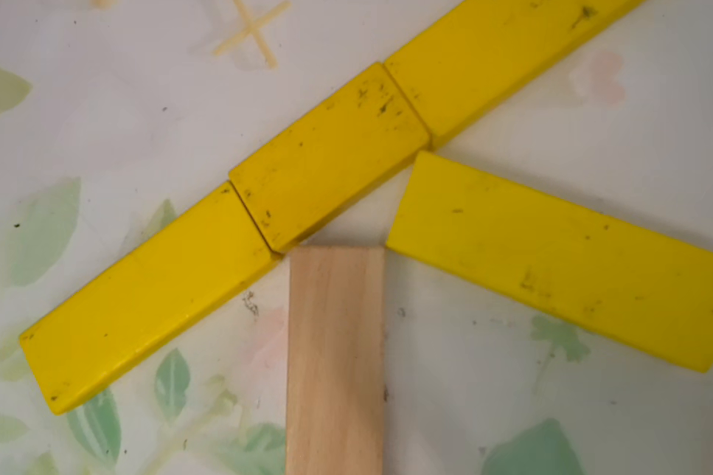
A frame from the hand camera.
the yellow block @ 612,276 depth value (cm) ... 13.9
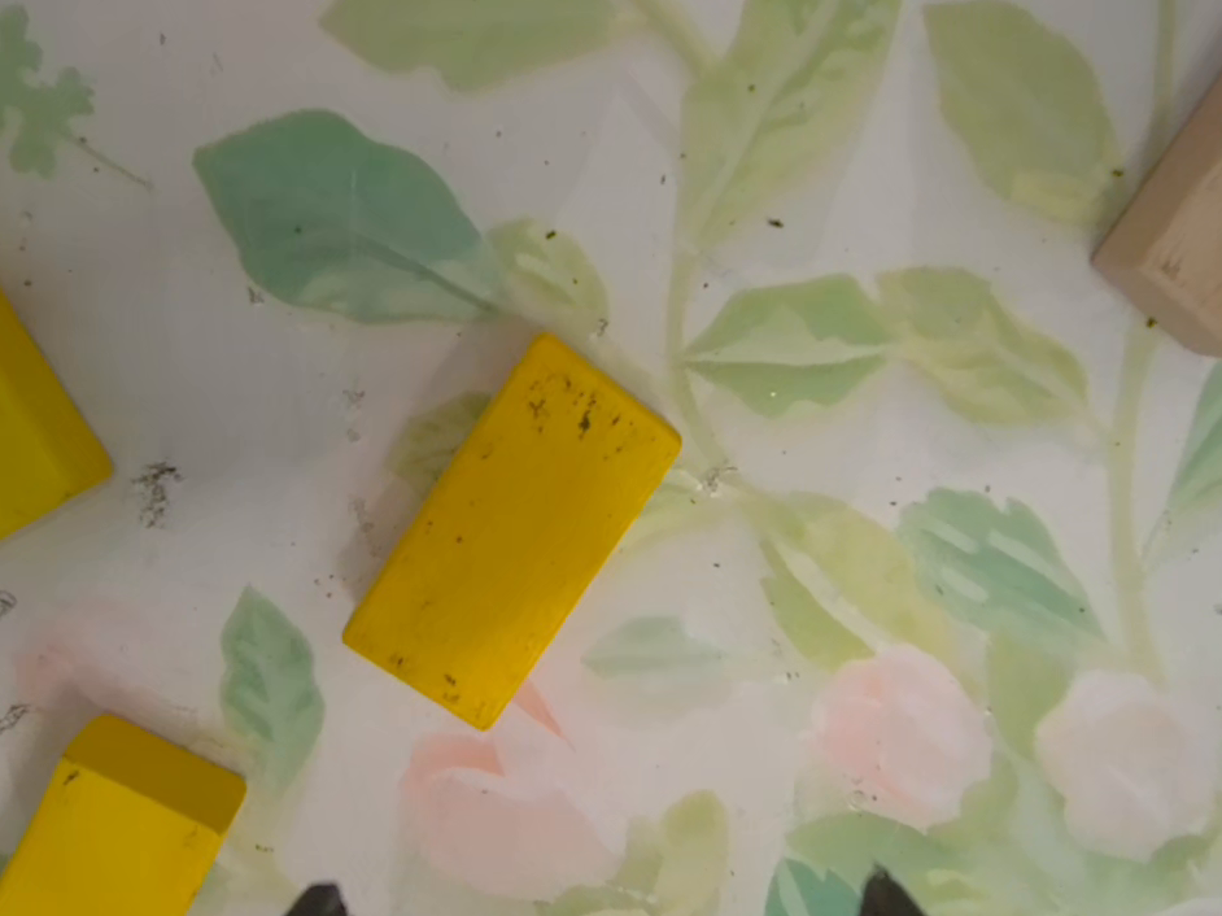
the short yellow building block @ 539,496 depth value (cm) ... 14.5
